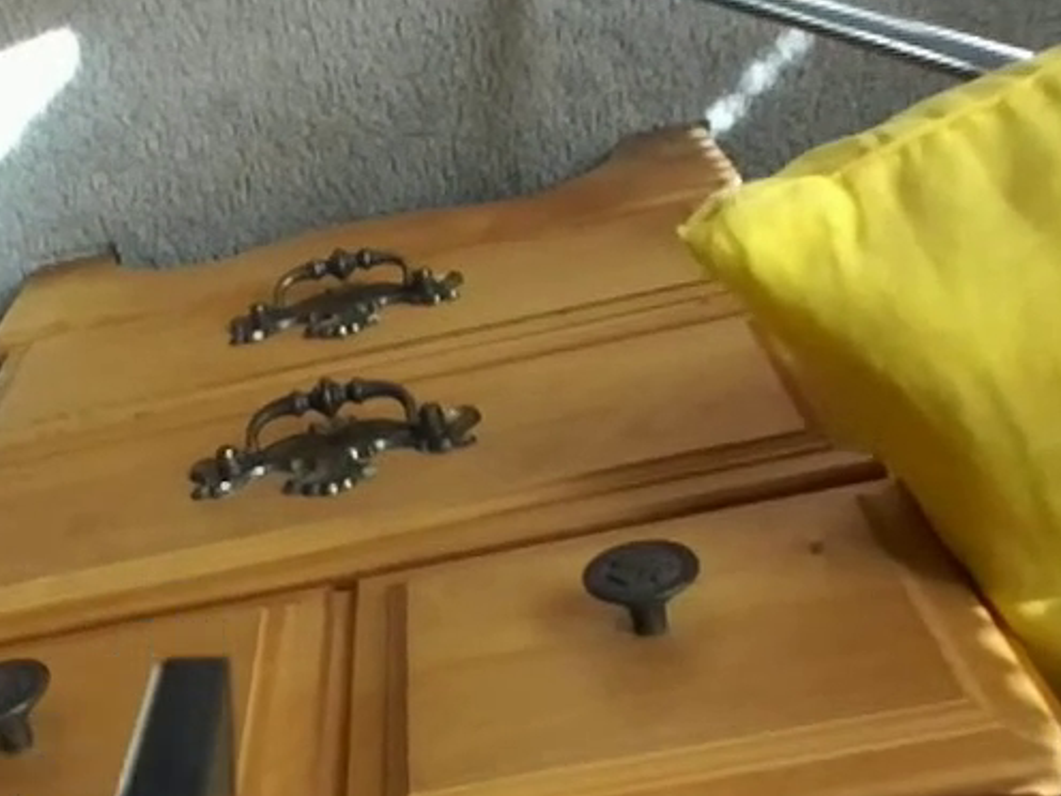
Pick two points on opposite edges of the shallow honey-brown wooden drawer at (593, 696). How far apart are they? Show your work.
Real span ~ 16.8 cm
Opposite edges: (352, 736), (996, 631)
Span in the image = sqrt((996 - 352)**2 + (736 - 631)**2) = 653 px
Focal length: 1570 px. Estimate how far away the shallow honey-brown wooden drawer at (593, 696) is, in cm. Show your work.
Depth = focal length * real span / span in the image = 1570 * 16.8 / 653 = 40.4 cm
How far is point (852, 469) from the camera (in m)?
0.491
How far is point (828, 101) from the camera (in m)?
0.826
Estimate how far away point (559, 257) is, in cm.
70.4
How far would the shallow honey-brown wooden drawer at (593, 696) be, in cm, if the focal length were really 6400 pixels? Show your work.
Depth = focal length * real span / span in the image = 6400 * 16.8 / 653 = 164.7 cm
